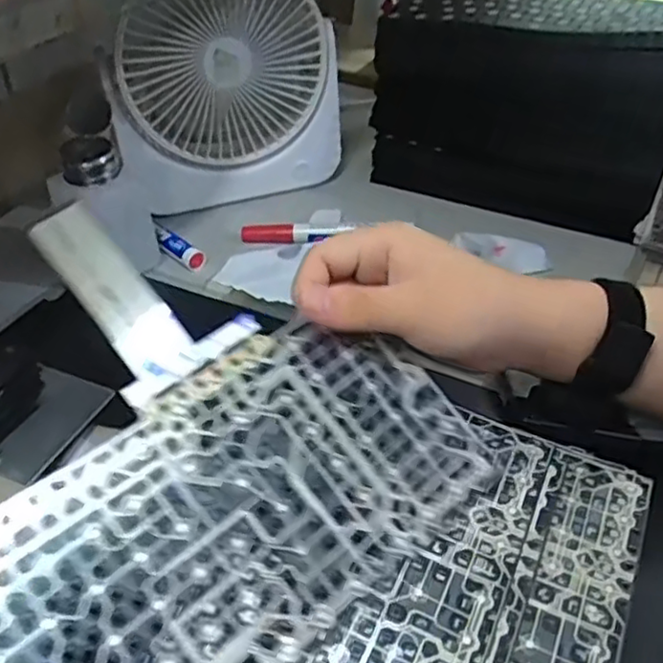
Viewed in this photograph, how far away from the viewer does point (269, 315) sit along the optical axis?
1.646 ft

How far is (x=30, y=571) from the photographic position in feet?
0.835

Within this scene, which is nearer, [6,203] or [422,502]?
[422,502]

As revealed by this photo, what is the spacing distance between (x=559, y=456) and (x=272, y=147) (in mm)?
371

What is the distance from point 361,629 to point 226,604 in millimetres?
56

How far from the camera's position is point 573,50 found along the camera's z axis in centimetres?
49.4

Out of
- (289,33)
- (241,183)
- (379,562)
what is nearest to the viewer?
(379,562)

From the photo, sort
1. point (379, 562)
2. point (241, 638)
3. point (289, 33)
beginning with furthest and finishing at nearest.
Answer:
point (289, 33)
point (379, 562)
point (241, 638)

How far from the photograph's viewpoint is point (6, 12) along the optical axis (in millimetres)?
277

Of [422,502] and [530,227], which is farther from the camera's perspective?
[530,227]

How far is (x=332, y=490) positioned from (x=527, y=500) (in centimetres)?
9.6

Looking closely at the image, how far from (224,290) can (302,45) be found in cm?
20.9

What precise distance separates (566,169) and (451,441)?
1.016ft

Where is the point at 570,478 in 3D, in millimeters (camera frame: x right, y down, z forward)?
(119, 73, 333)

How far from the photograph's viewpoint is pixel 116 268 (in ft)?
1.062

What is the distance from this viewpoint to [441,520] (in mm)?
310

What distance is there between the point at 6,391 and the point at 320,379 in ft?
0.689

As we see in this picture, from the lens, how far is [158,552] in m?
0.271

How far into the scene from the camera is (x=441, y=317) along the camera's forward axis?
323mm

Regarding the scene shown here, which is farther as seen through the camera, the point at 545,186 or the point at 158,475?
the point at 545,186

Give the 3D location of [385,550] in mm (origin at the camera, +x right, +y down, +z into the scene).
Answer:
(24, 96, 297)

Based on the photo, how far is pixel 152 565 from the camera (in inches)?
10.57

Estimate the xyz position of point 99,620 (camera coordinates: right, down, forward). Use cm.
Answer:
(-8.5, 10.6, 25.2)
